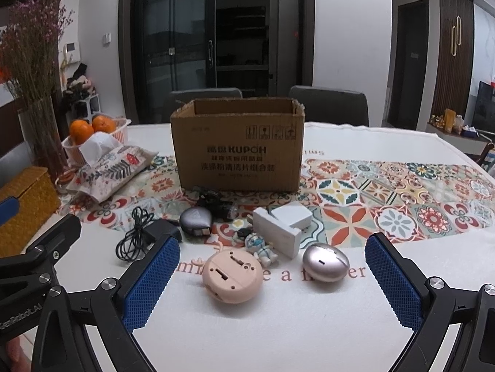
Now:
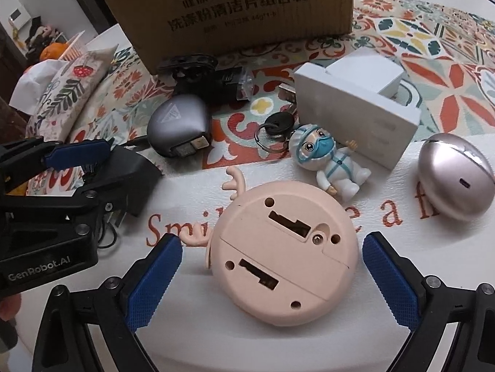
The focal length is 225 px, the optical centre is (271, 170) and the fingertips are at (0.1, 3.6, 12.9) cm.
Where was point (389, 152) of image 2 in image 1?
[288, 249]
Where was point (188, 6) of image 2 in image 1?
[214, 159]
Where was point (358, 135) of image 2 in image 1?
[274, 240]
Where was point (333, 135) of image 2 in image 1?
[264, 239]
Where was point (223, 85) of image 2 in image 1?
[222, 208]
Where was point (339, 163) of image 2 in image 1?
[263, 249]
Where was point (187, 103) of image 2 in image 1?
[203, 211]
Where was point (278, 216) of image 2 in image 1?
[233, 257]
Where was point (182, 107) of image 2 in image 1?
[200, 212]
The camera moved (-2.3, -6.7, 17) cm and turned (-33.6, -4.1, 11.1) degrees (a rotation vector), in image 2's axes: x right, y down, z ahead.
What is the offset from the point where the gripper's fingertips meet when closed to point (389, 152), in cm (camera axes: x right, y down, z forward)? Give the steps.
In image 1: (288, 249)
Lens distortion: too large to triangulate
Estimated depth: about 11.9 cm
Right of the camera: about 6.9 cm
Down from the camera: about -1.1 cm
From the fingertips = (right, down, depth) - fingertips = (6.9, -1.1, 11.9) - (0.1, 3.6, 12.9) = (6.8, -4.7, -1.0) cm
Between the fingers? no
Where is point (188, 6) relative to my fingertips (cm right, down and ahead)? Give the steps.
In image 1: (214, 159)
Lens distortion: too large to triangulate
Estimated depth: about 14.9 cm
Right of the camera: about -7.3 cm
Down from the camera: about -14.5 cm
From the fingertips = (right, down, depth) - fingertips = (-7.3, -14.5, 14.9) - (0.1, 3.6, 12.9) = (-7.4, -18.1, 2.0) cm
Between the fingers? no
